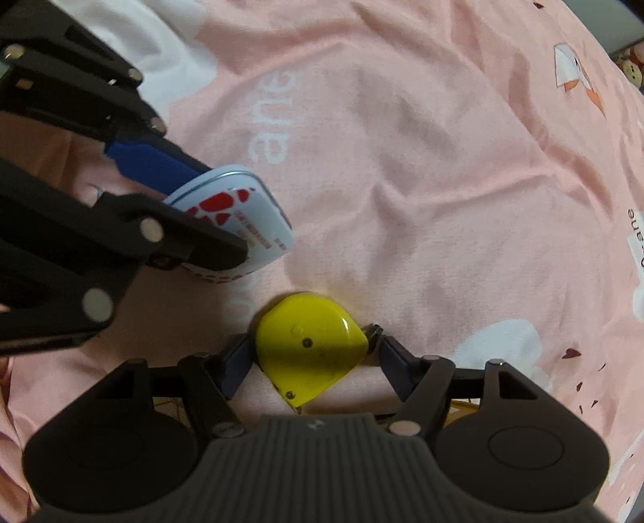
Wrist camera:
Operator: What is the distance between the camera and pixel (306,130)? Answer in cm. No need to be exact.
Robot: I'd say 14 cm.
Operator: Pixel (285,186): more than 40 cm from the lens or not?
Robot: no
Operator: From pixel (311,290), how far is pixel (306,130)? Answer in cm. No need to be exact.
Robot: Roughly 8 cm.
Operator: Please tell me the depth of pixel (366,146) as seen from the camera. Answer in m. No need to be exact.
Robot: About 0.15 m from the camera.
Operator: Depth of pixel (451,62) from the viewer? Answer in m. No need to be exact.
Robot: Maybe 0.13 m.
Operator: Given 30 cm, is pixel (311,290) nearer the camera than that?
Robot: yes
